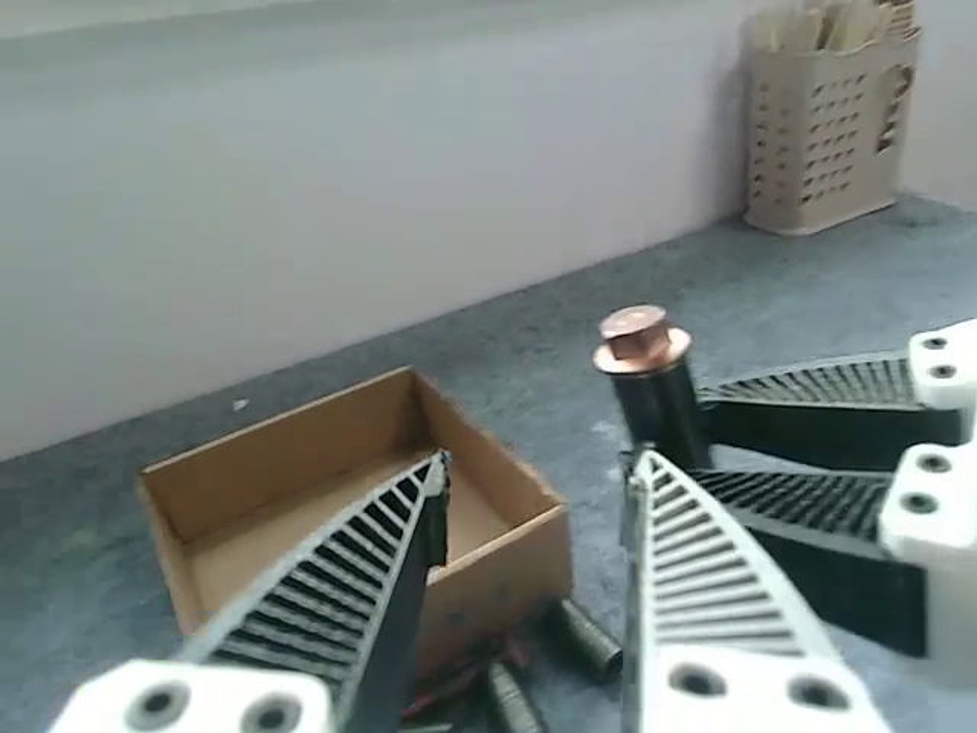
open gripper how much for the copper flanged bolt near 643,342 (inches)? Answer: About 0.8 inches
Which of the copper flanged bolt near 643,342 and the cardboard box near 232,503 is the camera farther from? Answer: The cardboard box
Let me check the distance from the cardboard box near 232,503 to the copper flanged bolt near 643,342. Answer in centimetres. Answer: About 29.5 centimetres
